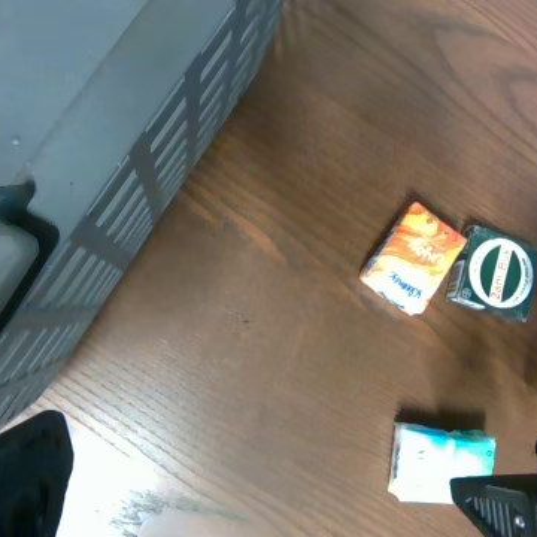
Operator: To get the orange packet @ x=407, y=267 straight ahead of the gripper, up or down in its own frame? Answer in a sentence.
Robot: For pointing at the orange packet @ x=407, y=267, the required vertical shift in the gripper's frame is down.
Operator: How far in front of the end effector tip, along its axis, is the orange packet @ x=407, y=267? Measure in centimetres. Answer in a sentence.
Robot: Along where the gripper points, the separation between its tips and the orange packet @ x=407, y=267 is 26.2 centimetres.
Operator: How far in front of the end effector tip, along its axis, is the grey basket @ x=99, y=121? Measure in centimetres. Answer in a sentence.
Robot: Along where the gripper points, the separation between its tips and the grey basket @ x=99, y=121 is 11.0 centimetres.
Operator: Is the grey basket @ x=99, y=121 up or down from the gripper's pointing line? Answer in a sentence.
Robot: In the gripper frame, pointing straight at the grey basket @ x=99, y=121 requires the gripper to move up.
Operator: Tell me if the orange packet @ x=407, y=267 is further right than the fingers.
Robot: Yep
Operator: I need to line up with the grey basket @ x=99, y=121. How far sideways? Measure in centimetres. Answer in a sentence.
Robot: Seen from the wrist camera, the grey basket @ x=99, y=121 is offset from the fingertips by 7.3 centimetres left.
